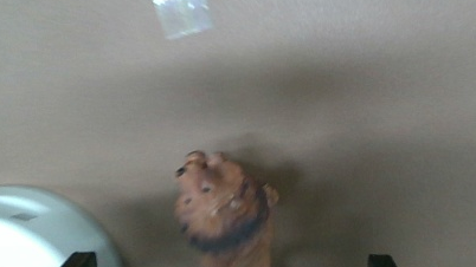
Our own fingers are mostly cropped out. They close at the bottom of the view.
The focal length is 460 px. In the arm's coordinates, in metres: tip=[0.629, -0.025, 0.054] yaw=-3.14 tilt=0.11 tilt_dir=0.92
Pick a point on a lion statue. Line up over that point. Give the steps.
Lion statue: pixel (231, 258)
Where the gripper would land: (235, 260)
Error right in the image ≈ -0.001 m
Error up in the image ≈ 0.001 m
Image right, in the arm's axes = (cos(yaw), sin(yaw)) = (cos(-3.14), sin(-3.14)) = (-1.000, -0.002)
Image up, in the arm's axes = (-sin(yaw), cos(yaw)) = (0.002, -1.000)
Move = error right * image right + error up * image up = -0.001 * (-1.000, -0.002) + 0.001 * (0.002, -1.000) = (0.001, -0.001) m
Goal = tip + move = (0.629, -0.025) + (0.001, -0.001) = (0.630, -0.026) m
Length of the move = sqrt(0.001^2 + (-0.001)^2) = 0.001 m
Lined up before the move (within 0.02 m)? 0.001 < 0.02, so yes
